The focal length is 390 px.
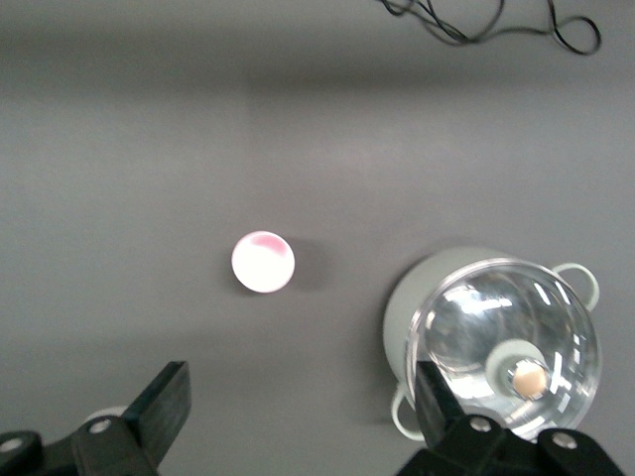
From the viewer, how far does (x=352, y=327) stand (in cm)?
59.0

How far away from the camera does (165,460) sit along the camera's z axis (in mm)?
589

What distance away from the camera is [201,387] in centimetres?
58.4

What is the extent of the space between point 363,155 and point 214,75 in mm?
245

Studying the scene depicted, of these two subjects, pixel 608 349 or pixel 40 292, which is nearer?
pixel 40 292

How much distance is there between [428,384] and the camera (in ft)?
0.425

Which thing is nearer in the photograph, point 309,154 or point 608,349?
point 309,154

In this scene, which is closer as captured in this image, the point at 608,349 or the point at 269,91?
the point at 269,91

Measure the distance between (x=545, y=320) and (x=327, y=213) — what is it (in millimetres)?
340

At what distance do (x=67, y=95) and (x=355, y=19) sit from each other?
16.94 inches

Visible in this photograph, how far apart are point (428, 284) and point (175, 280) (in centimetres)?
36.3

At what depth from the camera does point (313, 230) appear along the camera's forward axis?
0.577 metres

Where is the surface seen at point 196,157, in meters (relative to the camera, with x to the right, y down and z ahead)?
(-0.180, -0.121, 0.561)

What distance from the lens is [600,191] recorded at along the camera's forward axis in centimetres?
59.4

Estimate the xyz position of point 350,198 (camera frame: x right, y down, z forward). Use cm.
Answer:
(4.6, -6.1, 57.6)

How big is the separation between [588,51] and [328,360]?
0.617m

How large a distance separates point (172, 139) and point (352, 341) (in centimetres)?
40.5

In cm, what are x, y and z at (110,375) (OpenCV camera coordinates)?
(-31.7, 20.6, 57.5)

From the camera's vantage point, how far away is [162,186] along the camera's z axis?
56.1 cm

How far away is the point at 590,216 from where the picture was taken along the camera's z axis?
596 millimetres

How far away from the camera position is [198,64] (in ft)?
1.811
